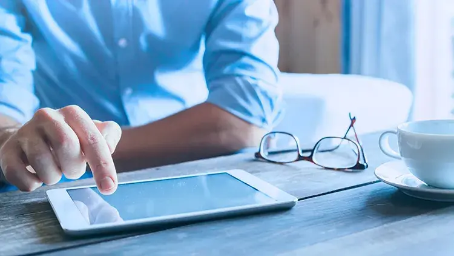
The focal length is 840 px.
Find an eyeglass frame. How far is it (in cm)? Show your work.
Pixel: (312, 150)
Opposite edges: (254, 154), (363, 149)
Size in pixels = sqrt((363 - 254)^2 + (154 - 149)^2) = 109 px
Real size ≈ 11.9 cm
Distance = focal length * real size / size in pixels = 840 * 11.9 / 109 = 91.7 cm
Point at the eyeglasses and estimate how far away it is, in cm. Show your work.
Pixel: (319, 153)
Opposite edges: (259, 147), (364, 153)
Size in pixels = sqrt((364 - 259)^2 + (153 - 147)^2) = 105 px
Real size ≈ 12.3 cm
Distance = focal length * real size / size in pixels = 840 * 12.3 / 105 = 98.4 cm
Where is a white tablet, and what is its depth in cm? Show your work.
Pixel: (166, 201)
Opposite edges: (53, 210), (295, 197)
Size in pixels = sqrt((295 - 53)^2 + (210 - 197)^2) = 242 px
Real size ≈ 22.3 cm
Distance = focal length * real size / size in pixels = 840 * 22.3 / 242 = 77.4 cm
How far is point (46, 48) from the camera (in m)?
1.208
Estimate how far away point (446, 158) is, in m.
0.769
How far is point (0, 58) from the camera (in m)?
1.149
